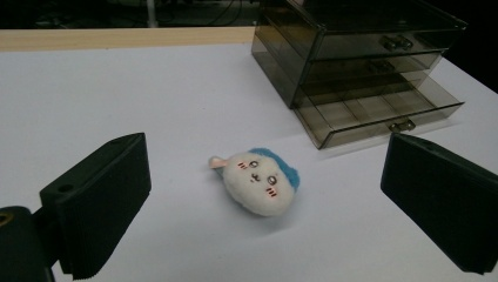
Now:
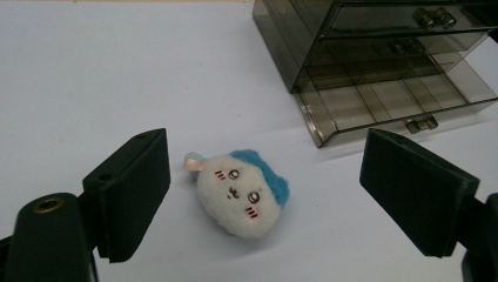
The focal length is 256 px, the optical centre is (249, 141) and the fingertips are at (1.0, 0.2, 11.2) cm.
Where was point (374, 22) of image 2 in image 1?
[350, 47]
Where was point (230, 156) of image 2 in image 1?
[249, 152]
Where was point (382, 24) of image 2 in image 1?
[356, 48]
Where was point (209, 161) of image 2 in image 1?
[231, 157]
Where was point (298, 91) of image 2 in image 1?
[296, 106]
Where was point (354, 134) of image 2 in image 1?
[347, 136]
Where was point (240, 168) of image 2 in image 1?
[258, 159]
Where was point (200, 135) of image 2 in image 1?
[219, 143]
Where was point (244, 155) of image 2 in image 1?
[260, 150]
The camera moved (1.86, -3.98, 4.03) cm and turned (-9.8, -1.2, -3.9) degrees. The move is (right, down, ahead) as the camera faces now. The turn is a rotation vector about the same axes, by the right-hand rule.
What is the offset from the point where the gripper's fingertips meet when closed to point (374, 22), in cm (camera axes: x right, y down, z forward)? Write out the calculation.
Match in image 1: (350, 47)
Lens distortion: small
Corrected for the turn = (350, 47) rotated by (9.8, 1.2, 3.9) degrees = (373, 1)
Disparity in y = 1 − 22 = -21 px
Pixels from centre = 1 − 141 = -140 px
Depth = (focal length × move down − pixels from centre × move ahead) ÷ disparity = (256 × (-3.98) − (-140) × 4.03) ÷ (-21) = (-1018.88 − (-564.2)) ÷ (-21) = -454.68 ÷ (-21) = 21.7 cm
Right of the camera = (x − centre x) × depth ÷ focal length = (374 − 249) × 21.7 ÷ 256 = 10.6 cm
Down from the camera = (y − centre y) × depth ÷ focal length = (22 − 141) × 21.7 ÷ 256 = -10.1 cm
Offset = (right, down, depth) − fingertips = (10.6, -10.1, 21.7) − (1.0, 0.2, 11.2) = (9.6, -10.3, 10.5) cm
Between the fingers? no
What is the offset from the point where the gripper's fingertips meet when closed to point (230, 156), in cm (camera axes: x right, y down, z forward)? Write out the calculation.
Match in image 1: (249, 152)
Lens distortion: small
Corrected for the turn = (249, 152) rotated by (9.8, 1.2, 3.9) degrees = (255, 108)
Disparity in y = 108 − 156 = -48 px
Pixels from centre = 108 − 141 = -33 px
Depth = (focal length × move down − pixels from centre × move ahead) ÷ disparity = (256 × (-3.98) − (-33) × 4.03) ÷ (-48) = (-1018.88 − (-132.99)) ÷ (-48) = -885.89 ÷ (-48) = 18.5 cm
Right of the camera = (x − centre x) × depth ÷ focal length = (230 − 249) × 18.5 ÷ 256 = -1.4 cm
Down from the camera = (y − centre y) × depth ÷ focal length = (156 − 141) × 18.5 ÷ 256 = 1.1 cm
Offset = (right, down, depth) − fingertips = (-1.4, 1.1, 18.5) − (1.0, 0.2, 11.2) = (-2.4, 0.9, 7.3) cm
Between the fingers? no
